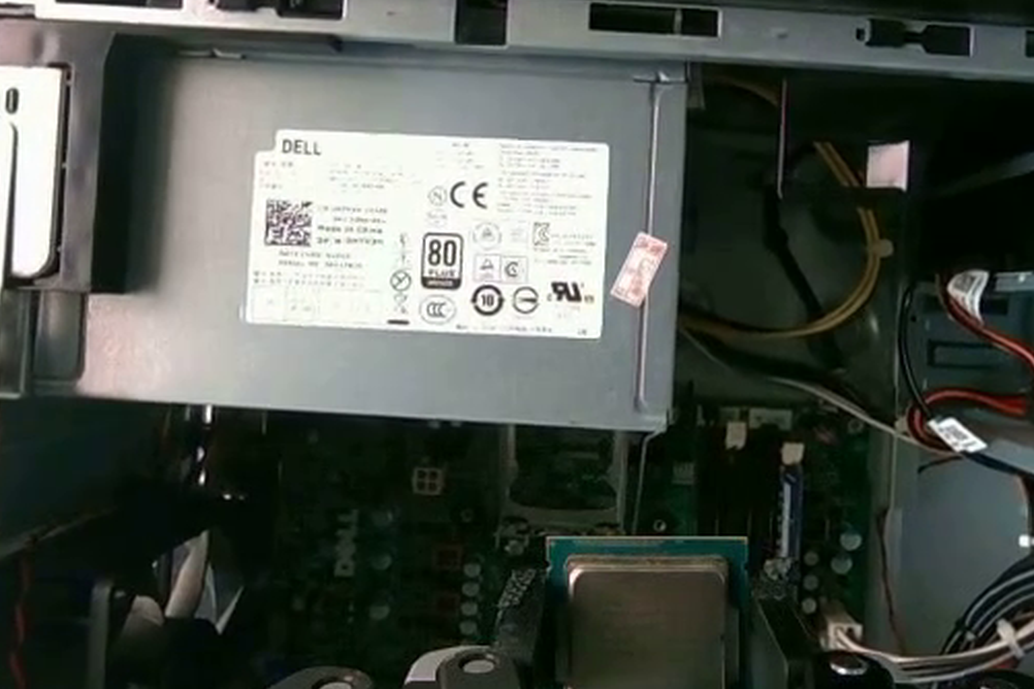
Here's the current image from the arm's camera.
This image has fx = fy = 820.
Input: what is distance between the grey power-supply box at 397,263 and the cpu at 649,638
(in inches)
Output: Approx. 3.6 inches.
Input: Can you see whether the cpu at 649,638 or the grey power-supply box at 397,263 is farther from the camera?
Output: The grey power-supply box.
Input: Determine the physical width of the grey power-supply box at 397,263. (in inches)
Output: Approx. 3.1 inches.
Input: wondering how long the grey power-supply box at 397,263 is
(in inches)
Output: Approx. 4.7 inches.
